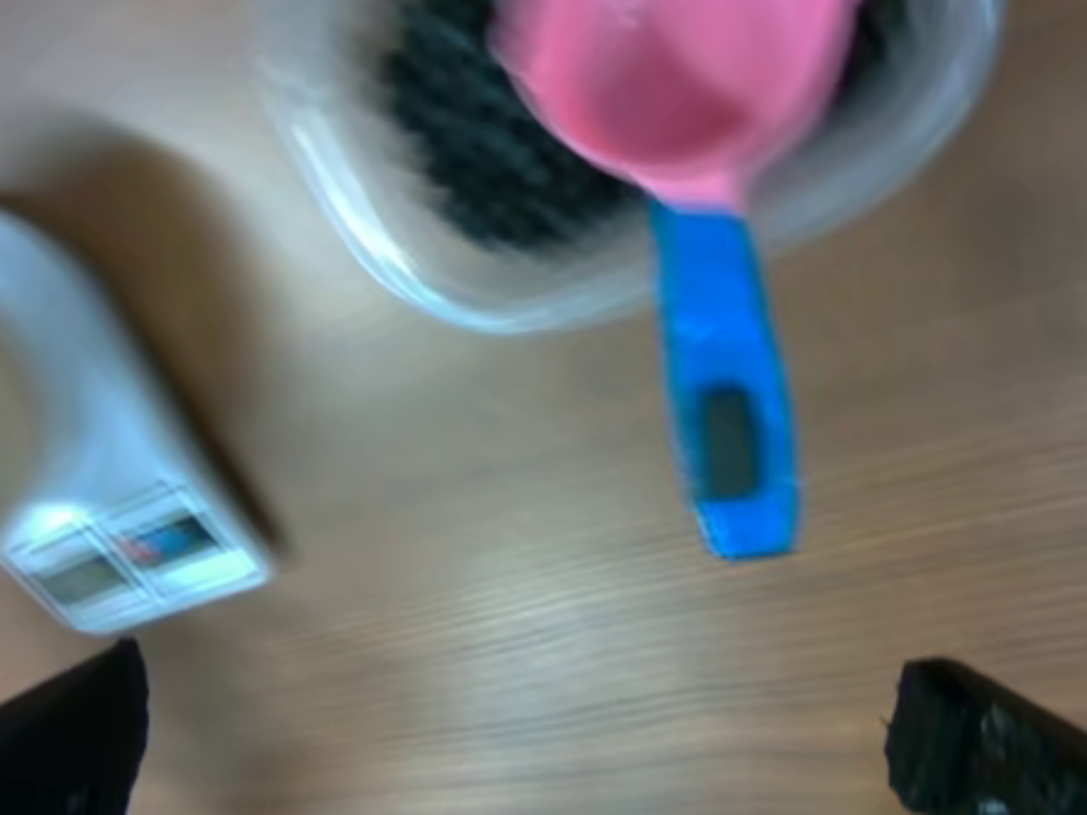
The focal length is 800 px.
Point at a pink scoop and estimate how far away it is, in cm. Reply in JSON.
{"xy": [672, 62], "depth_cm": 18.8}
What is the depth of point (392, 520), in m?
0.353
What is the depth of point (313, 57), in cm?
20.4
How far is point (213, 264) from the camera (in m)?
0.326
